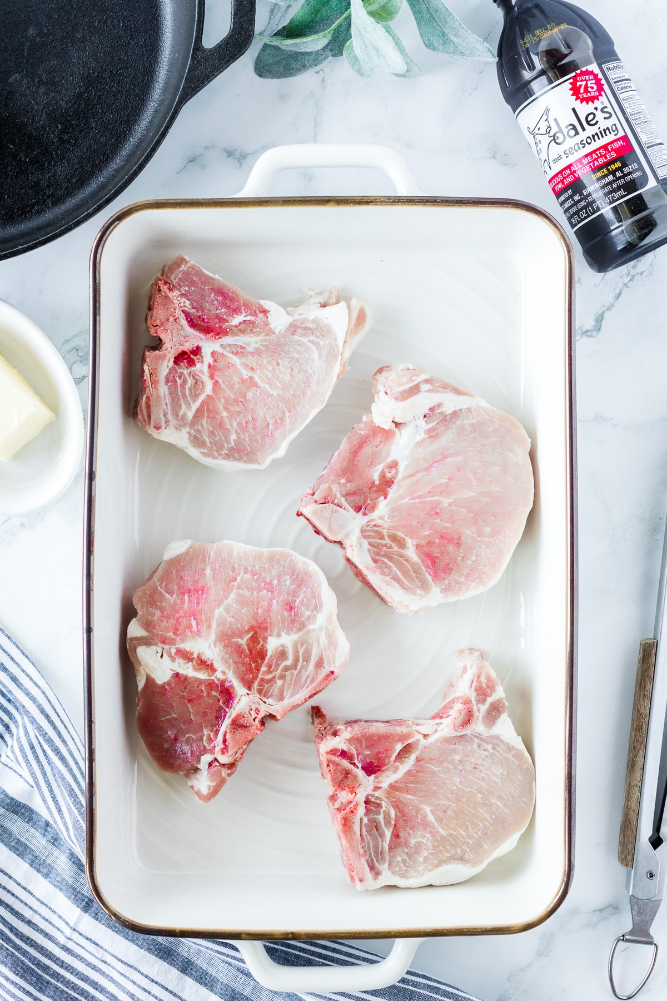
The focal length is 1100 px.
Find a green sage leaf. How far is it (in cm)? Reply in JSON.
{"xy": [300, 59], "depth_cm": 57.1}
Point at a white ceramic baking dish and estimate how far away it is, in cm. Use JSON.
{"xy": [397, 663], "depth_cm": 57.6}
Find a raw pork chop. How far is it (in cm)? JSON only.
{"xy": [227, 653], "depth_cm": 55.4}
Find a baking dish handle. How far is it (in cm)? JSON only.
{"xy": [327, 974], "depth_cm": 54.6}
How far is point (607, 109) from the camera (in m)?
0.54
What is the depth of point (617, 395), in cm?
59.4
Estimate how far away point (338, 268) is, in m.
0.58
